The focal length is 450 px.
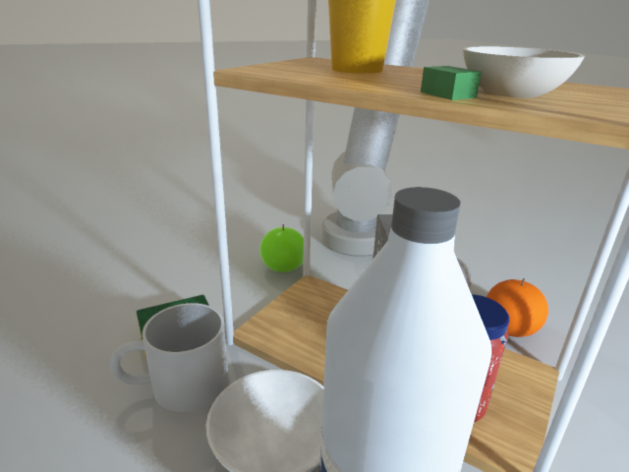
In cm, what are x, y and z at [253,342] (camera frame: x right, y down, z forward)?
(-7.7, 13.3, 56.0)

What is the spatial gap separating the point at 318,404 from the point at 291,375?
0.04 m

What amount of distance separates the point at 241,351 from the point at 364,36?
1.267 ft

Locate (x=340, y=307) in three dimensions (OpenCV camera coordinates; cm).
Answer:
(1.4, 3.8, 24.2)

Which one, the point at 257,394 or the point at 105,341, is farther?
the point at 105,341

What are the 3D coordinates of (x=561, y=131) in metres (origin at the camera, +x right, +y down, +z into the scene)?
(0.156, -0.066, 0.284)

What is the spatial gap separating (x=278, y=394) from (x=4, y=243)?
61.2 centimetres

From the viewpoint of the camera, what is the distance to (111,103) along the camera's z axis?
183.1 centimetres

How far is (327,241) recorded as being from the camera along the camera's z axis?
0.80 metres

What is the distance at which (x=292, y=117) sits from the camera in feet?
5.58

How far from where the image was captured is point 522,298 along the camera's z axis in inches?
22.32

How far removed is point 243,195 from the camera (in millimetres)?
1013

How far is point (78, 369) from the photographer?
0.53m

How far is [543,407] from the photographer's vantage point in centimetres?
48.1

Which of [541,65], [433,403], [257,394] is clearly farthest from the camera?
[257,394]

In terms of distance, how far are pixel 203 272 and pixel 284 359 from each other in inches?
9.87

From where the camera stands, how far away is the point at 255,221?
0.89 meters

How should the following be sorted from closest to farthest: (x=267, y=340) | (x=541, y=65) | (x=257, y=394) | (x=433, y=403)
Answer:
1. (x=433, y=403)
2. (x=541, y=65)
3. (x=257, y=394)
4. (x=267, y=340)

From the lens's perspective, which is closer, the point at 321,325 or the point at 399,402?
the point at 399,402

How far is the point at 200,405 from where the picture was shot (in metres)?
0.48

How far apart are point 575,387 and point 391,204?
0.68 metres

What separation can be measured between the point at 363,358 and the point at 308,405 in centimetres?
28.6

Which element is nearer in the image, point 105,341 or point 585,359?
point 585,359
